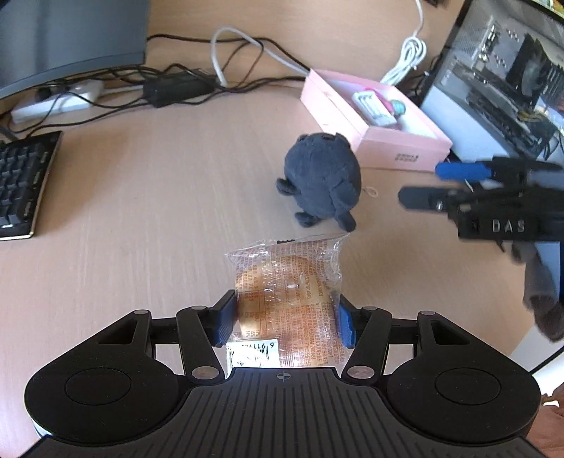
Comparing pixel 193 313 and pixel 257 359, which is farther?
pixel 257 359

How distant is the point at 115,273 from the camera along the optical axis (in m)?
0.17

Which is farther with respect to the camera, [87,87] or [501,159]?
[87,87]

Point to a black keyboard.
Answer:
[20, 184]

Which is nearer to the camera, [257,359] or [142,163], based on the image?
[257,359]

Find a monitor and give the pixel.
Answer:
(71, 38)

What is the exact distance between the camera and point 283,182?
0.753 feet

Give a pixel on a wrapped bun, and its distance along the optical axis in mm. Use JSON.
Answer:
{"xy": [285, 289], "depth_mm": 137}

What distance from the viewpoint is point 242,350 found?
0.12 meters

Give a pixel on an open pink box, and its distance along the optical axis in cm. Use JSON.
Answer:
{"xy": [397, 148], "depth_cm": 31.8}

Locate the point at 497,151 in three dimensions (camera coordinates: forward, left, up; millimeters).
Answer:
(317, -364, 142)

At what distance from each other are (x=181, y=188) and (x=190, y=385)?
214 millimetres

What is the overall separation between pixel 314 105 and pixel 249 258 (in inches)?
13.05

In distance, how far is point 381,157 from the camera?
0.33 meters

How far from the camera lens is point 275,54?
382 millimetres

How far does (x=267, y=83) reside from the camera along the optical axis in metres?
0.42

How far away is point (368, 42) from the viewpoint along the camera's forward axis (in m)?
0.39

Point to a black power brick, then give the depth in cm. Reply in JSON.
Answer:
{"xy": [176, 87], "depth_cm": 31.4}

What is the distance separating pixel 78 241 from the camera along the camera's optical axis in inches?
6.97

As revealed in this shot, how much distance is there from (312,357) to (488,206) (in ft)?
0.41

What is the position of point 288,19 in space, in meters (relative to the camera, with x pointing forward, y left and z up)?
(0.333, -0.011, 0.364)

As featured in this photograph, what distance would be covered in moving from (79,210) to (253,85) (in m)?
0.36

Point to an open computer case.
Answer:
(494, 87)
